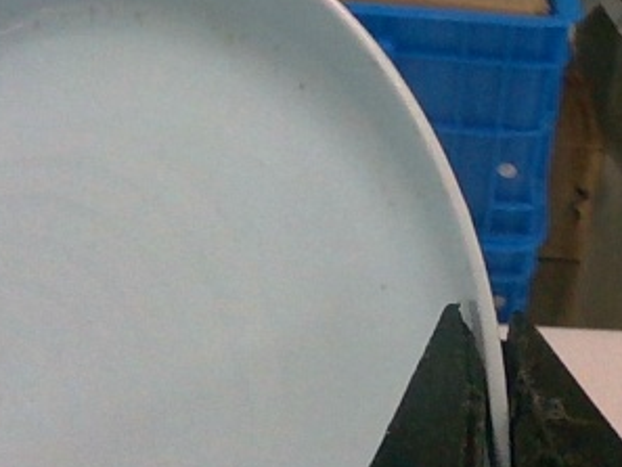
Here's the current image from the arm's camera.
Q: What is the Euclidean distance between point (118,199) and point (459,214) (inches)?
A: 2.6 in
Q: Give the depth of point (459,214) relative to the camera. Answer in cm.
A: 9.1 cm
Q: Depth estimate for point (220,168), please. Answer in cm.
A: 13.1 cm
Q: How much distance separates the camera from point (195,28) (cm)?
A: 13.5 cm
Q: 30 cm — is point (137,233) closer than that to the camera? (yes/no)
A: Yes
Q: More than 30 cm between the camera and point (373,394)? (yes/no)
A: No
